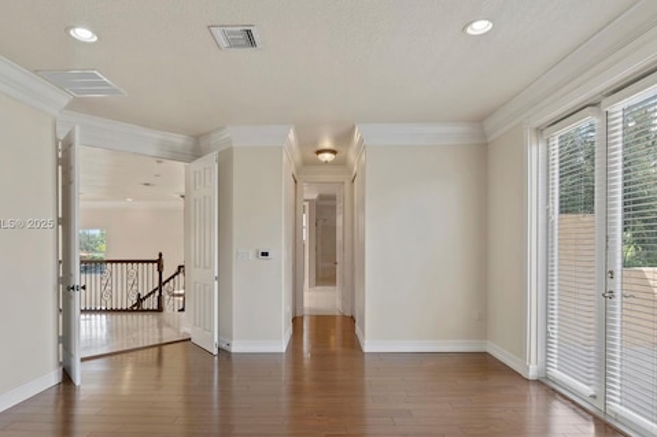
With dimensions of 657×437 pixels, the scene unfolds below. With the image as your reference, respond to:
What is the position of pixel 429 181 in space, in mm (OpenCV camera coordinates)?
(1241, -453, 5109)

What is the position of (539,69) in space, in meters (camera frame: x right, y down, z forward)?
(1.72, -1.22, 3.43)

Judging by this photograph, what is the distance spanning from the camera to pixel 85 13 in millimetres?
2468

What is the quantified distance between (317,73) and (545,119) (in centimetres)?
214

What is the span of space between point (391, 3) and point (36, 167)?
3.39 metres

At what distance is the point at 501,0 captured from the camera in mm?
2423

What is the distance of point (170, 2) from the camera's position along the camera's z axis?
2.36 metres

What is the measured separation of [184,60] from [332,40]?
1.17 m

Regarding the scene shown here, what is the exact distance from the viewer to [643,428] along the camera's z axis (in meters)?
2.83

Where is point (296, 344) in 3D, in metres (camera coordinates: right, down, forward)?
(-0.42, 1.68, 5.44)

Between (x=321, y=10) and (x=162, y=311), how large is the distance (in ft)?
22.9

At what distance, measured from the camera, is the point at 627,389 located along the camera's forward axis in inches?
118

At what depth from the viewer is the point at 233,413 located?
126 inches

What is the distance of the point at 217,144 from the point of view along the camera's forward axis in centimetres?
534

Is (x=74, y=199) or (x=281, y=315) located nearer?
(x=74, y=199)

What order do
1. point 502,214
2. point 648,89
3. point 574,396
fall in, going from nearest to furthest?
point 648,89 < point 574,396 < point 502,214

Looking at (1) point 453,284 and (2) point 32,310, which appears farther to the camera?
(1) point 453,284

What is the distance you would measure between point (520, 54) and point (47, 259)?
4.47 metres

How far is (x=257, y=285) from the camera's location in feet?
16.7

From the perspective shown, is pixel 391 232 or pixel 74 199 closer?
pixel 74 199

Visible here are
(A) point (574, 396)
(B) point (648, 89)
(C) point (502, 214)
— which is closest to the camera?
(B) point (648, 89)

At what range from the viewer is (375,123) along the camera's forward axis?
4.95 meters

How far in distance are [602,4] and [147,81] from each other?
337cm
